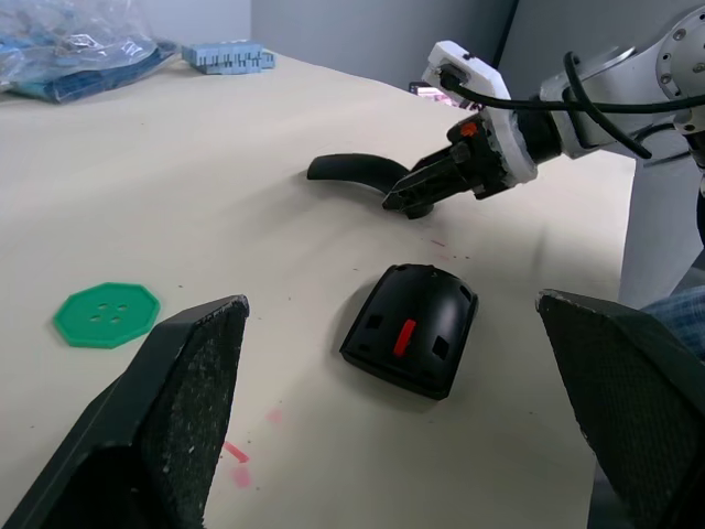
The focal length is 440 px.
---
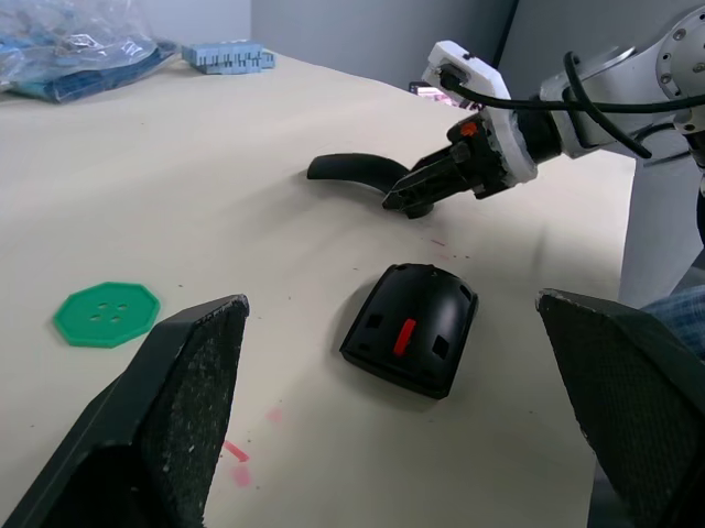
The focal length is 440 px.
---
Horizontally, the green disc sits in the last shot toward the left.
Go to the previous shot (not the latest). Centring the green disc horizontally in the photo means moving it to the right.
